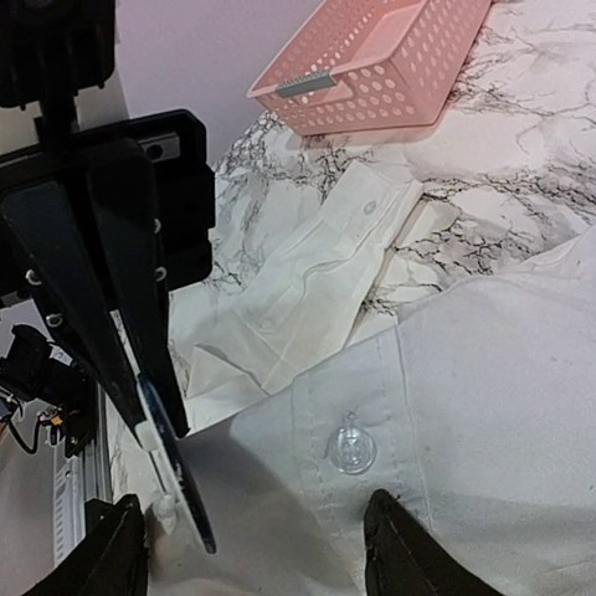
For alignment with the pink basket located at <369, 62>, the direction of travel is right.
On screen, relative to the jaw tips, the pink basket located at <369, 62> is higher.
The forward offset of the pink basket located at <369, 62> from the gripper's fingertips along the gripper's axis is 26.9 centimetres.
